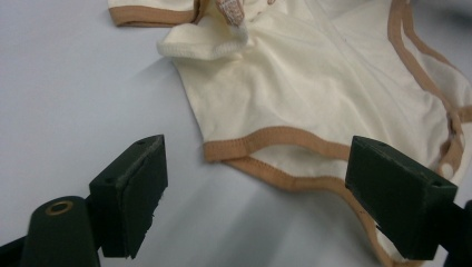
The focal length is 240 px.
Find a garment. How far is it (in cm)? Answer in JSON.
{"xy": [310, 72], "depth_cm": 17.8}
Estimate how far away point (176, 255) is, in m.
0.112
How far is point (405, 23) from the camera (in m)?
0.244
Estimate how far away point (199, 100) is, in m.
0.160
